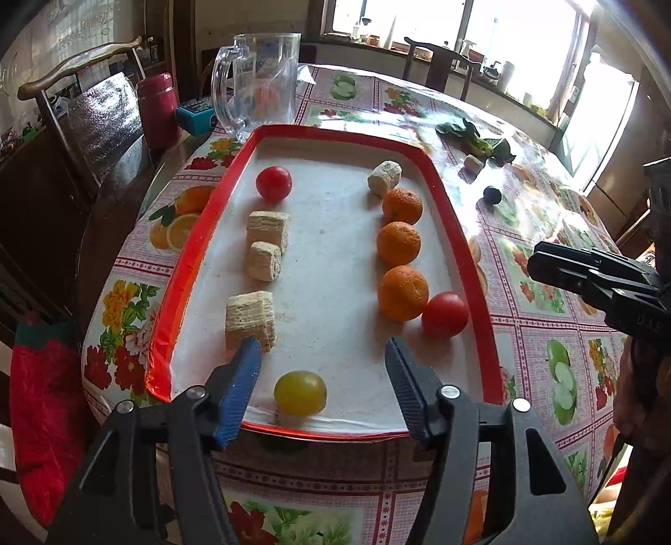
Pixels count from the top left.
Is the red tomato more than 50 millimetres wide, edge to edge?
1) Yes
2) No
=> 2
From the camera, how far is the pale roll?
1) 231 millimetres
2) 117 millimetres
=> 1
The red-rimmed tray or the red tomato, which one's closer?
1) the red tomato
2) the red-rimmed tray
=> 2
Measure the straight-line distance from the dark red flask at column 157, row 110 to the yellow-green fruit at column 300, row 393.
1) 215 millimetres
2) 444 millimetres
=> 2
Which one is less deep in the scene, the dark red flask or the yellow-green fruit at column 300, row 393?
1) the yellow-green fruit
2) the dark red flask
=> 1
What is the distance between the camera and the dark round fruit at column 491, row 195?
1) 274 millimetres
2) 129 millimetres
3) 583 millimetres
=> 1
